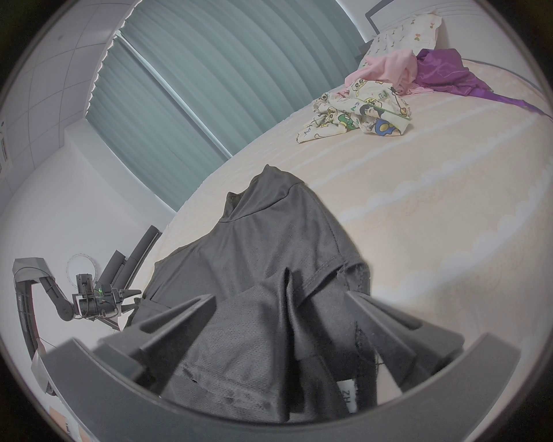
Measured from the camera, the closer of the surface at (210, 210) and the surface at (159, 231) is the surface at (210, 210).
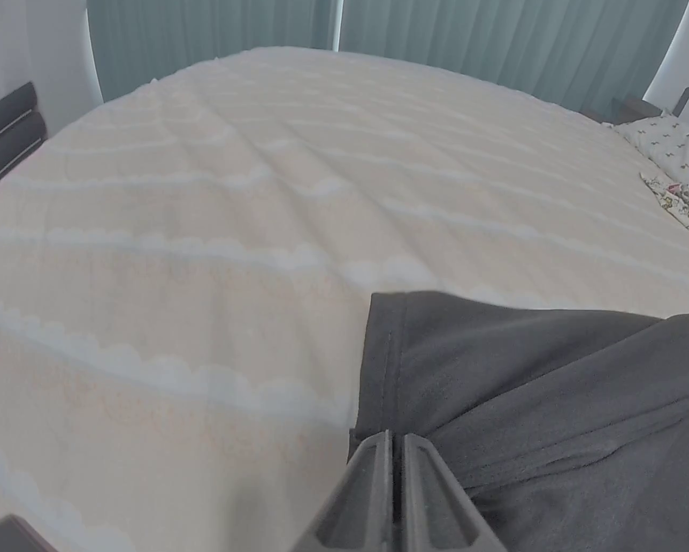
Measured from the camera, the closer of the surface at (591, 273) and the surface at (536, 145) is the surface at (591, 273).
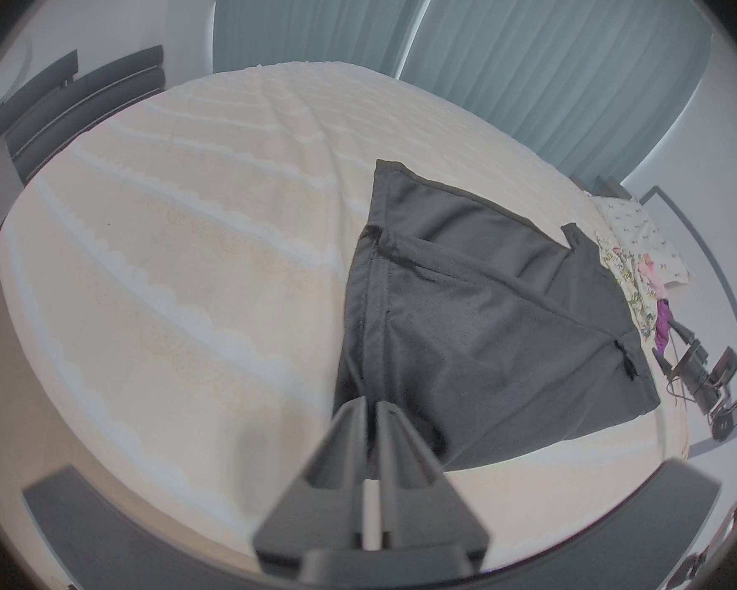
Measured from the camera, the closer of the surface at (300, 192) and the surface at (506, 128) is the surface at (300, 192).
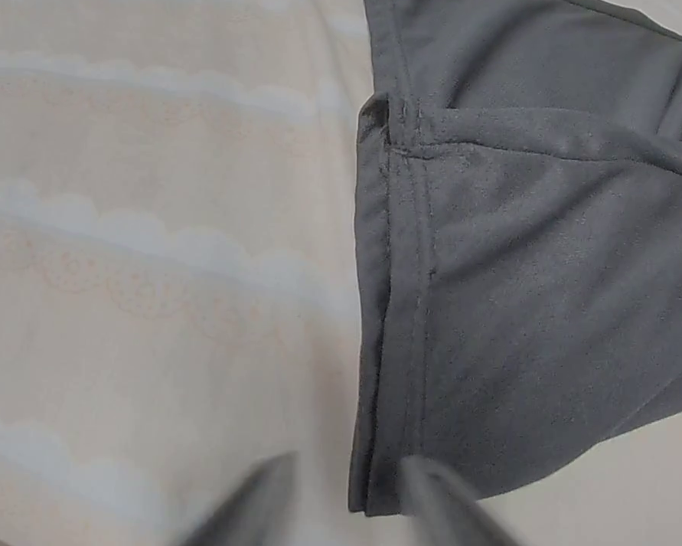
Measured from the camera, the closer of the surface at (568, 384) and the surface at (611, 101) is the surface at (568, 384).
